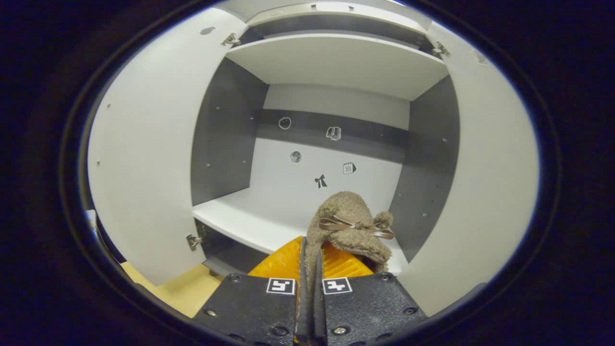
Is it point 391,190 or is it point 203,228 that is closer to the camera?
point 203,228

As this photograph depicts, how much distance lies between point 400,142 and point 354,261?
41.5cm

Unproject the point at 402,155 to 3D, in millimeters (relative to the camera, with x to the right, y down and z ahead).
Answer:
(274, -72, 383)

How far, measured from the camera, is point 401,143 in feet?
1.239

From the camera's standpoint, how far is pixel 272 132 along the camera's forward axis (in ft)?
1.545

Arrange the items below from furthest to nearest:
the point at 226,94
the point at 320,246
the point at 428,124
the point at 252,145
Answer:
1. the point at 252,145
2. the point at 226,94
3. the point at 428,124
4. the point at 320,246

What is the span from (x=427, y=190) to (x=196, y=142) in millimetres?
487

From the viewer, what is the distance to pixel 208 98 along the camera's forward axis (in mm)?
241

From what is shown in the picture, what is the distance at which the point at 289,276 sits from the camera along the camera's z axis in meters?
0.077

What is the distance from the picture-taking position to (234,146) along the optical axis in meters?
0.397

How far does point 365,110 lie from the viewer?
1.277 ft

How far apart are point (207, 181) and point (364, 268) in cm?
37.8

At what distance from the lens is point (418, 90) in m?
0.254

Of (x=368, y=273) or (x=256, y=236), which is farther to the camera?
(x=256, y=236)

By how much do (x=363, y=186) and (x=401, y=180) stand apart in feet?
0.380

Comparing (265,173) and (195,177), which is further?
(265,173)

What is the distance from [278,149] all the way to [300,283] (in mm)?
450

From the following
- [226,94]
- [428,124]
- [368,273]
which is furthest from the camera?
[226,94]

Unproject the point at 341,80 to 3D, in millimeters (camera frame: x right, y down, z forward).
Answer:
(93, -313, 345)

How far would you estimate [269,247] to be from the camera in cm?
22.8

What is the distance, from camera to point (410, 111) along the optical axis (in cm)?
35.0

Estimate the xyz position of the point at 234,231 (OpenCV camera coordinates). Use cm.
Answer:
(-14.0, 11.8, 24.8)

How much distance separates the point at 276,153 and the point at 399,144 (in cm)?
38.2
